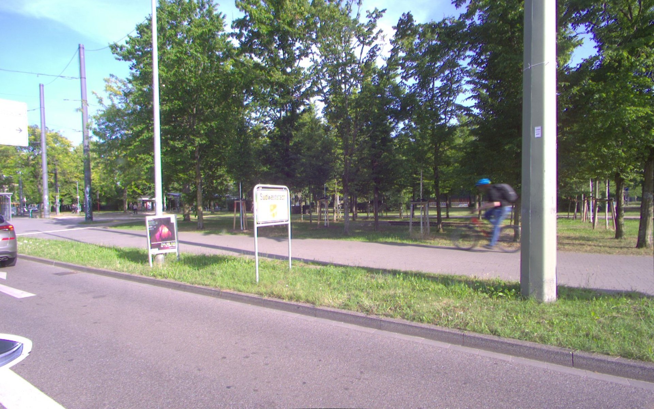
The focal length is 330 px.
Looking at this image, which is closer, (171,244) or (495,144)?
(171,244)

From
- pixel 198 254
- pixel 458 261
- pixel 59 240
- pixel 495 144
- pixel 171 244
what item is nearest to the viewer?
pixel 458 261

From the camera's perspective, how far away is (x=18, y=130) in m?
15.4

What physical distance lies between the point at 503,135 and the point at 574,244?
370cm

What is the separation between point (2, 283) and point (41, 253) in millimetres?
4336

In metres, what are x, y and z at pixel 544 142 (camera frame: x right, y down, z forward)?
(2.95, -0.89, 4.55)

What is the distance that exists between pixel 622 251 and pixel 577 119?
354 centimetres

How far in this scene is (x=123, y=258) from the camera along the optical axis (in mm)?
9119

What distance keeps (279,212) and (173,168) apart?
13.3 meters

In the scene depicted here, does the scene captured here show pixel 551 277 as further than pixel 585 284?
No

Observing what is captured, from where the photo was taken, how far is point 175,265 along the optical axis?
7.89 m

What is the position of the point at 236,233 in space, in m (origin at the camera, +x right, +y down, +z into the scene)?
(-4.02, 0.96, 14.82)

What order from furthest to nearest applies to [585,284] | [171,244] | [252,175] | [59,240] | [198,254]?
1. [252,175]
2. [59,240]
3. [198,254]
4. [171,244]
5. [585,284]

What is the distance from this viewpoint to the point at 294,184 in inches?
593

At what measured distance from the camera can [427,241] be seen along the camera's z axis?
10.6 m

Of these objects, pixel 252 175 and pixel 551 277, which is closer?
pixel 551 277

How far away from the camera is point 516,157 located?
9627mm

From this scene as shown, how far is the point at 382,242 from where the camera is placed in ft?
34.8

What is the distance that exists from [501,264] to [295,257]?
4666 millimetres

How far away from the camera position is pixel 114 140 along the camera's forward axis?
23.4 m

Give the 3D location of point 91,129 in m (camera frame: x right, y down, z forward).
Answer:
(-16.47, -5.44, 23.36)

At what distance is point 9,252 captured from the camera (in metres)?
8.82

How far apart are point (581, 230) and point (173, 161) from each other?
19644mm
